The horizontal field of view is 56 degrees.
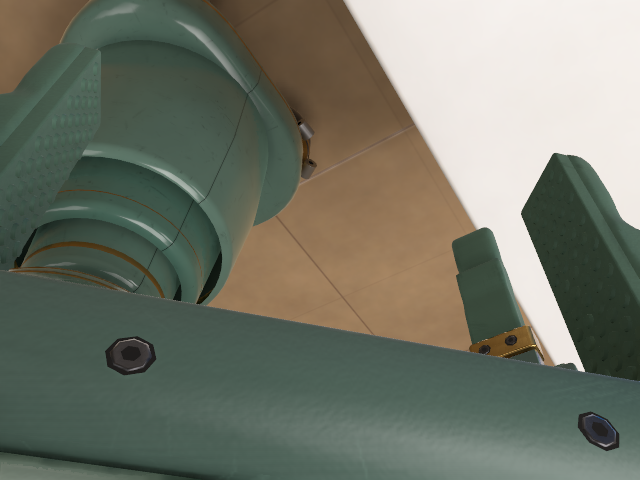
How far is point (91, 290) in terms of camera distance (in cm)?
6.5

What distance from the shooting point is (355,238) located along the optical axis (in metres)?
1.468

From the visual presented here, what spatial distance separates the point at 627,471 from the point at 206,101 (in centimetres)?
83.4

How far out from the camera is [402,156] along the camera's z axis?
1323mm

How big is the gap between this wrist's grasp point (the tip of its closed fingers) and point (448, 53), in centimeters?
32.5

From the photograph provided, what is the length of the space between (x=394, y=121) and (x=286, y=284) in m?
0.530

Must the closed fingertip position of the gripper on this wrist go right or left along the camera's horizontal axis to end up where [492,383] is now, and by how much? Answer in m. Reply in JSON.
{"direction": "right", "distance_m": 0.017}

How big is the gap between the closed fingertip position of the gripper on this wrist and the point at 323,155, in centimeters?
118.5

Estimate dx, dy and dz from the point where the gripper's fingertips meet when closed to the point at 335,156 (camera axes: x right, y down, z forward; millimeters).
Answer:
(32, -158, 1175)

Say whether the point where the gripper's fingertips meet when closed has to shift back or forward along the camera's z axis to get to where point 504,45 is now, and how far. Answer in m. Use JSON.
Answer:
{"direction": "forward", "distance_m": 0.286}

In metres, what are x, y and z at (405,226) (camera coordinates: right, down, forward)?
(0.204, -0.032, 1.442)

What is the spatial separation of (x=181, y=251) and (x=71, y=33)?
0.426 m

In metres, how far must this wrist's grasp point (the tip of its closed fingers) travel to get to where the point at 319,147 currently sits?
1.175

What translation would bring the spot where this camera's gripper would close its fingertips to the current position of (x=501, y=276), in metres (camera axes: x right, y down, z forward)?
(0.077, 0.041, 0.114)

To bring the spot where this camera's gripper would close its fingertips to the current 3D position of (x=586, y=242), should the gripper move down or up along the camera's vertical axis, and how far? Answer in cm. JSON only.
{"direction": "down", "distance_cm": 2.6}

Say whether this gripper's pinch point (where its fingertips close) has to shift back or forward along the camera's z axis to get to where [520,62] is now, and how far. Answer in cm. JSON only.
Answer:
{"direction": "forward", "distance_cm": 29.4}

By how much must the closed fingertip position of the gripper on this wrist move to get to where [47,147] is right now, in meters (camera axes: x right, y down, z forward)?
(-0.053, 0.008, -0.038)

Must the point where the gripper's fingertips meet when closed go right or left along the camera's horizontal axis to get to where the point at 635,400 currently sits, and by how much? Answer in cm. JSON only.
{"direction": "right", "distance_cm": 3.5}

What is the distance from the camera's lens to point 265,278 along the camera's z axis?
155.5cm

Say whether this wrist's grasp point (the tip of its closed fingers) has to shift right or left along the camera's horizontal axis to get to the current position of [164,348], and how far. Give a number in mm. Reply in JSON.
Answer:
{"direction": "left", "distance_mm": 18}
